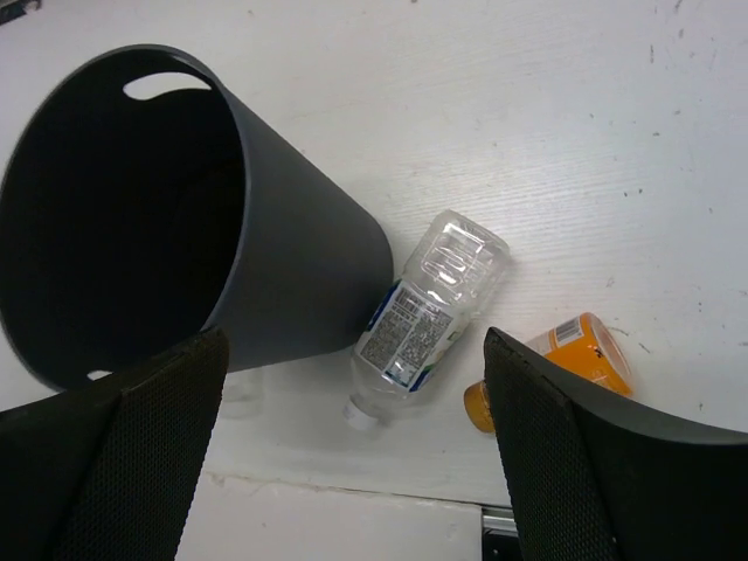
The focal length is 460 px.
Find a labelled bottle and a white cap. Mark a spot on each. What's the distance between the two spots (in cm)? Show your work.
Labelled bottle: pixel (452, 271), depth ~ 35.7 cm
White cap: pixel (362, 421), depth ~ 38.7 cm
Offset in the image plane ~ 14.4 cm
Depth offset = 38.7 - 35.7 = 3.0 cm
Distance = sqrt(offset in the image plane**2 + depth offset**2) = sqrt(14.4**2 + 3.0**2) = 14.7 cm
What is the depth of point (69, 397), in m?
0.089
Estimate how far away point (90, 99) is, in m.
0.279
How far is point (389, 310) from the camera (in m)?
0.368
